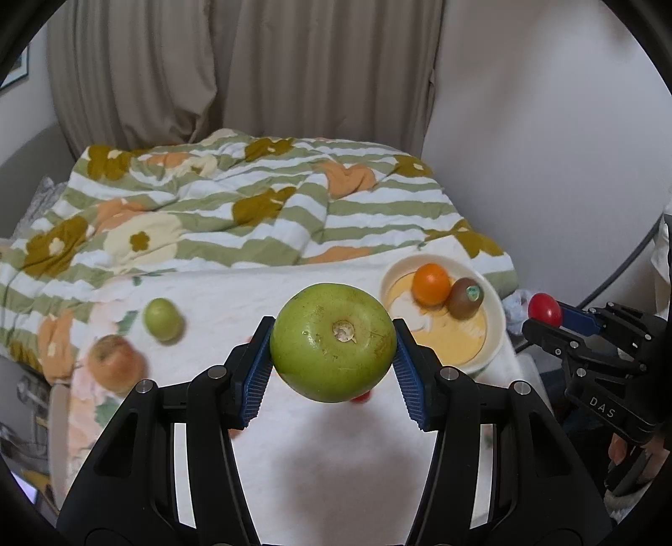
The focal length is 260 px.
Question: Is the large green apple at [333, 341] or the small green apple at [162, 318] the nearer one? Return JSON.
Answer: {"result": "large green apple"}

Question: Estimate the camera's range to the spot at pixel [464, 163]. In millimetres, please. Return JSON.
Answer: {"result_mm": 986}

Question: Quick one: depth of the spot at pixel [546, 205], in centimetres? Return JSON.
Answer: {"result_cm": 60.3}

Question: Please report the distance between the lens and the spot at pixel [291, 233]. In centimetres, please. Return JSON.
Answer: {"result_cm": 61.7}

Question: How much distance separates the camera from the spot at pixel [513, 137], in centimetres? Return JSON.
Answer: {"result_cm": 68.5}

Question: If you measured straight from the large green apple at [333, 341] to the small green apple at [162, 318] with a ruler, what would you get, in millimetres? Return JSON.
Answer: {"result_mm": 271}

